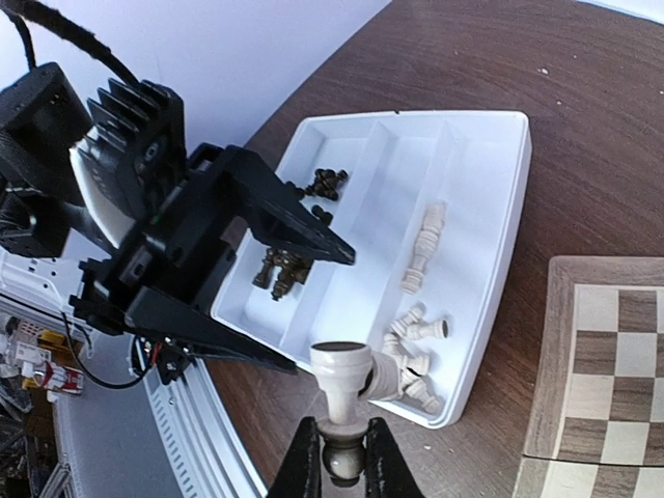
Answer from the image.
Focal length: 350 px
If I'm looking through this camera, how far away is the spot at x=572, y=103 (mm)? Somewhere near 287 mm.
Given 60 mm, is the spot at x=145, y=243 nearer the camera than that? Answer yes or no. no
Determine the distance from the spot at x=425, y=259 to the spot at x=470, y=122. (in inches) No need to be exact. My estimate is 6 in.
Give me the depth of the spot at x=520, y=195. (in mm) The spot at x=520, y=195 sits about 265 mm away.
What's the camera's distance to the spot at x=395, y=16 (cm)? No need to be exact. Estimated at 51 cm.
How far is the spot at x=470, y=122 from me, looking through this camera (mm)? About 309 mm.
